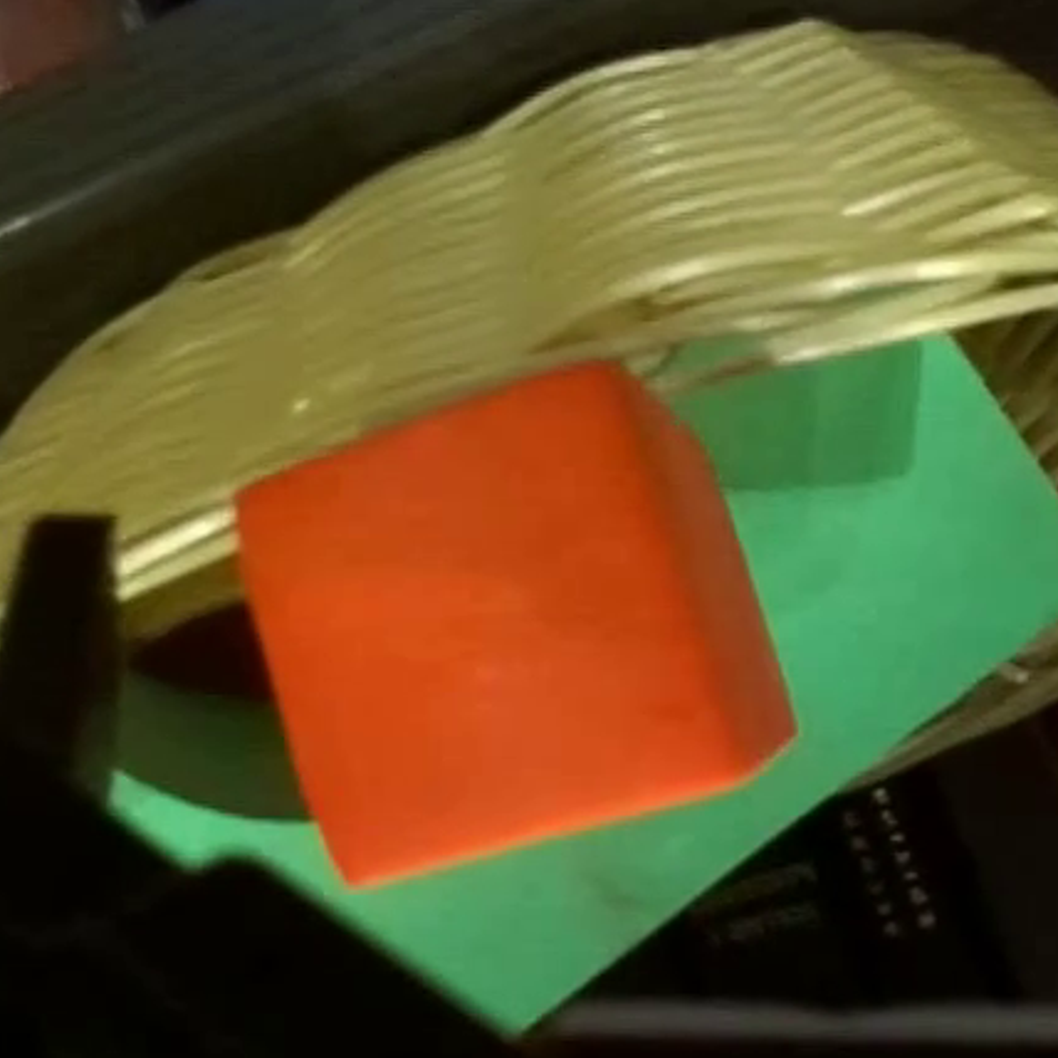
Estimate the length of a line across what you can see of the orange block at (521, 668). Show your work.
True size ≈ 3.7 cm
Edges: (436, 413), (574, 828)
Size in pixels = √((574 − 436)² + (828 − 413)²) = 437 px
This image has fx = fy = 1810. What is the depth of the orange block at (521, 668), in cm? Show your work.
Depth = focal length × true size / size in pixels = 1810 × 3.7 / 437 = 15.3 cm
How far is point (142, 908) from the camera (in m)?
0.094
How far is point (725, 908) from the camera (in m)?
0.358
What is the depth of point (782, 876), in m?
0.354
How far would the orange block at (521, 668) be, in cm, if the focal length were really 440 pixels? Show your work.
Depth = focal length × true size / size in pixels = 440 × 3.7 / 437 = 3.7 cm
